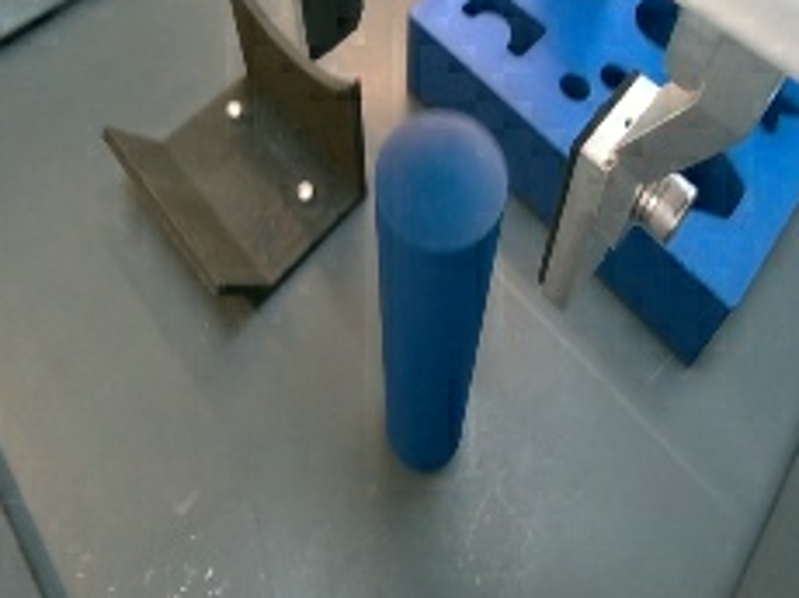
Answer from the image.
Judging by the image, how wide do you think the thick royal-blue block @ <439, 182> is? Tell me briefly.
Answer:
Around 1.4 inches across.
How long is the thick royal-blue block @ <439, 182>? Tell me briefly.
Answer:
Approximately 5.7 inches.
